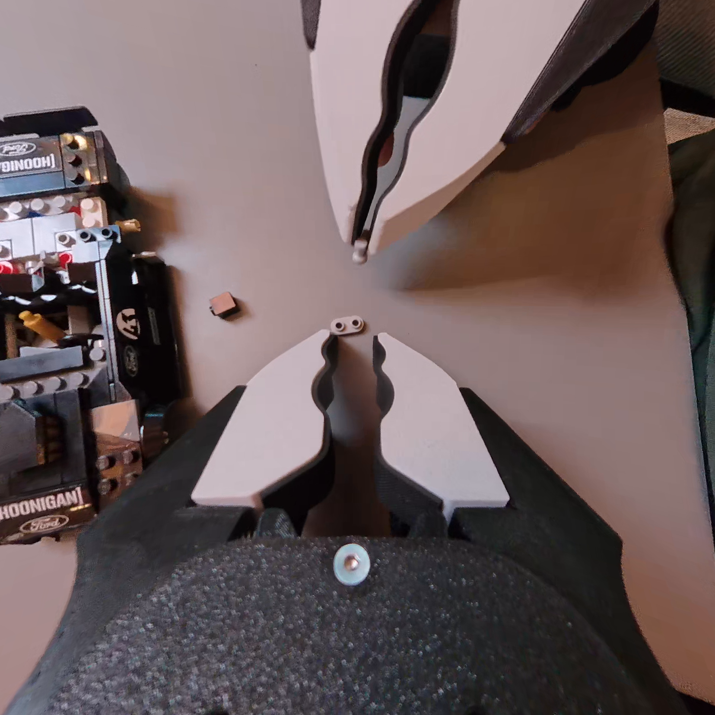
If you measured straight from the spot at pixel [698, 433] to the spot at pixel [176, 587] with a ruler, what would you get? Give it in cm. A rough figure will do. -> 23 cm
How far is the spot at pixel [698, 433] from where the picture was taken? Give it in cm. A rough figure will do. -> 15 cm
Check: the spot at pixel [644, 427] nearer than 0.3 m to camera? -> yes
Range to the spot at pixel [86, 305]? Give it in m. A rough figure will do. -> 0.13 m
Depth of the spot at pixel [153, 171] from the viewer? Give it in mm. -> 152 mm
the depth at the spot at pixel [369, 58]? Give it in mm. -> 83 mm
